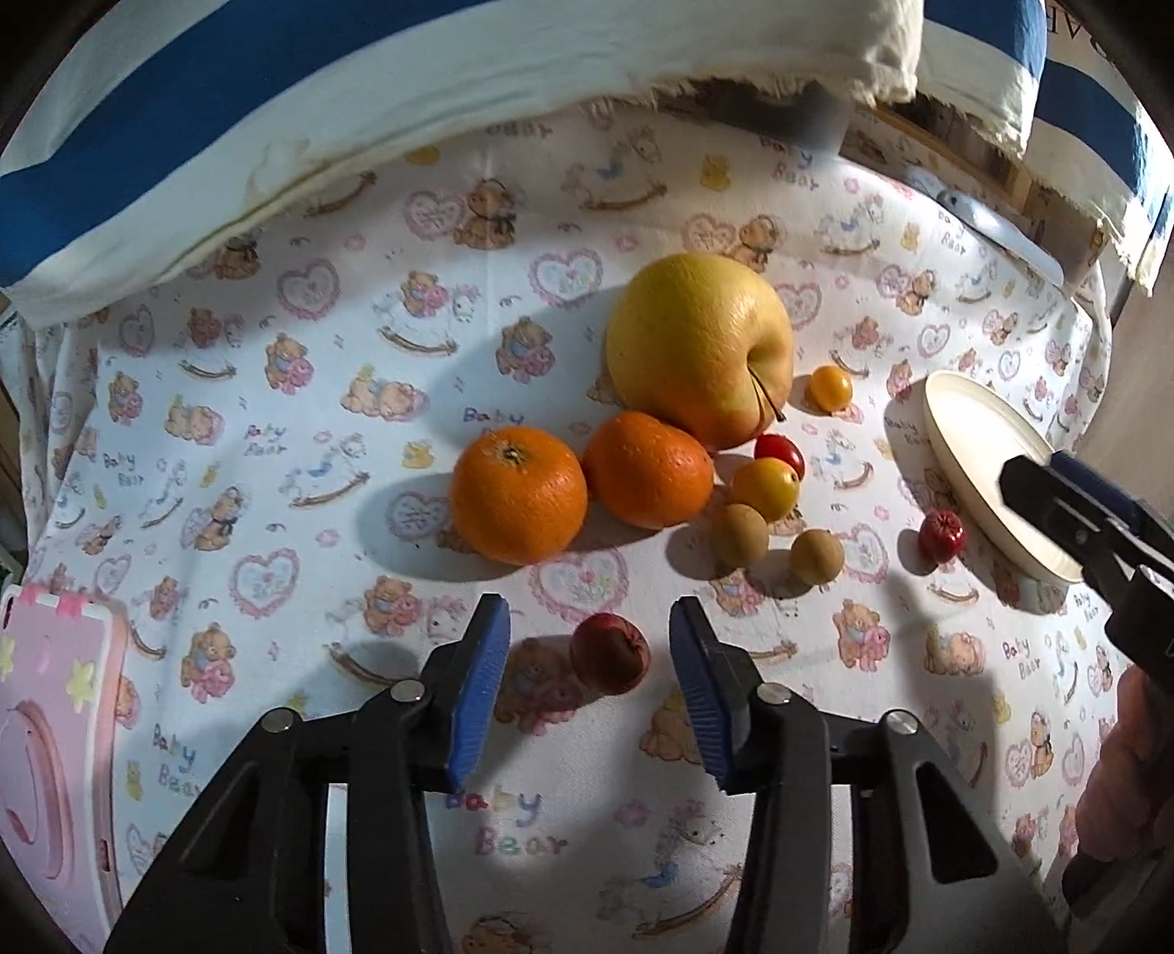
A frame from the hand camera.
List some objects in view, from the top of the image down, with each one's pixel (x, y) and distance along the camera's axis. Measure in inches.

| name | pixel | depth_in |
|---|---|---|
| large yellow apple | [700, 344] | 6.2 |
| small orange tomato | [830, 388] | 9.2 |
| dark red round fruit | [779, 447] | 7.5 |
| yellow cherry tomato | [770, 486] | 6.7 |
| dark red round fruit | [941, 534] | 6.6 |
| dark red round fruit | [610, 654] | 5.0 |

